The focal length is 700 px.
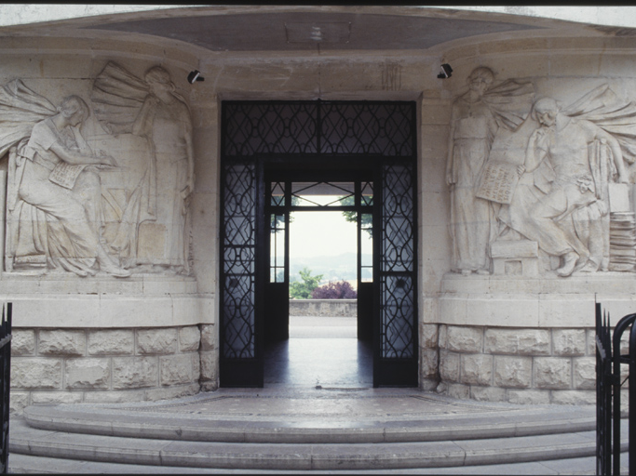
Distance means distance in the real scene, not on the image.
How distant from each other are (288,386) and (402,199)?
2.90 m

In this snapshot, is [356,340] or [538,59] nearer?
[538,59]

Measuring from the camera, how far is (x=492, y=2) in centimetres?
701

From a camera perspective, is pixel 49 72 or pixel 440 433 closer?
pixel 440 433

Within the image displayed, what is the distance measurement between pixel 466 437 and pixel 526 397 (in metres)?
1.74

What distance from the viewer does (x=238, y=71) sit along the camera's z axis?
9.09m

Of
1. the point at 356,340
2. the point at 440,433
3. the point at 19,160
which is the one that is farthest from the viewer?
the point at 356,340

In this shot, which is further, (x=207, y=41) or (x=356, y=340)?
(x=356, y=340)

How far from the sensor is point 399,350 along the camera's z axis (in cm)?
932

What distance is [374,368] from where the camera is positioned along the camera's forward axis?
9212mm

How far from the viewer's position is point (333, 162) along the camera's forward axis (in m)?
9.38

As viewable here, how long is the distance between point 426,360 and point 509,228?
1.99 meters

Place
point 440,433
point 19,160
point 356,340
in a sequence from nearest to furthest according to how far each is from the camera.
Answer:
point 440,433 → point 19,160 → point 356,340

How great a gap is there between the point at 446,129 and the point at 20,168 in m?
5.15

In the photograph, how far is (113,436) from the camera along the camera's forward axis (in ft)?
22.2

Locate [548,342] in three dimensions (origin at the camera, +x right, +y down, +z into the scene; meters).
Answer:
(2.62, 1.20, 7.97)

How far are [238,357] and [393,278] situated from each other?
2289mm

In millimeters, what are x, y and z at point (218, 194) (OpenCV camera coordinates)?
(-1299, -565, 9202)

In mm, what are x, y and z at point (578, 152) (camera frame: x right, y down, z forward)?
(3035, -1003, 8123)

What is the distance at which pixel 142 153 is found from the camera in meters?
8.43

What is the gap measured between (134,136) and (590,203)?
541cm

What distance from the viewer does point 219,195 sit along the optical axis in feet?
30.4

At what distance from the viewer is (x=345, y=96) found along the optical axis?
9.20 m
